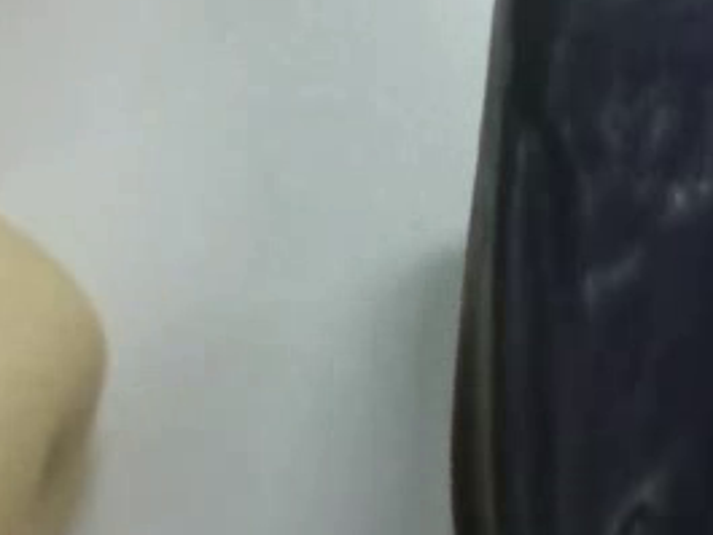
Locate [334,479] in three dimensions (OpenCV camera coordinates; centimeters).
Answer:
(-0.4, 3.5, 26.5)

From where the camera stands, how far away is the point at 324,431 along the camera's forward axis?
0.876 feet

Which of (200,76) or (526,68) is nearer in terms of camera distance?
(526,68)

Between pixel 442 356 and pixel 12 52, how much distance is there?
3.55 inches

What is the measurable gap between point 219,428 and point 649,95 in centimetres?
12.7

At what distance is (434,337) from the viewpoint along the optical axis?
27.0cm

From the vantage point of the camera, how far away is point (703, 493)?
0.509 feet

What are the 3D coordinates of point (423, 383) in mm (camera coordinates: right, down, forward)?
(11, 19, 269)

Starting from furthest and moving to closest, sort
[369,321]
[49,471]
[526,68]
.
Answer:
1. [369,321]
2. [49,471]
3. [526,68]

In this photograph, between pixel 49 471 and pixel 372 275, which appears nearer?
pixel 49 471

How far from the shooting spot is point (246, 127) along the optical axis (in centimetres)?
27.8

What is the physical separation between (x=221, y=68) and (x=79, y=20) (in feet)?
0.085

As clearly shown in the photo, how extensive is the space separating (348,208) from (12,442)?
0.083 m

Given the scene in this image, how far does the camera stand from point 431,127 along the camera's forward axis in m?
0.279

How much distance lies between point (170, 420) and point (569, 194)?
0.125 m

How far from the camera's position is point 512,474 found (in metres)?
0.159

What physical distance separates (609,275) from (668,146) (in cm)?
1.4

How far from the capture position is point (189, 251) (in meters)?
0.273

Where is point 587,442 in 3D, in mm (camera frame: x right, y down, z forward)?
(22, 17, 156)

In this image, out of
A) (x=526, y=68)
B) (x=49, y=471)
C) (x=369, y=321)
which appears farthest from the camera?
(x=369, y=321)

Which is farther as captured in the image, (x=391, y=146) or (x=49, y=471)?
(x=391, y=146)

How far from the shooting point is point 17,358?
0.715 feet

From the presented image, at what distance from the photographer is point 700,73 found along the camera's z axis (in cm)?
15.9
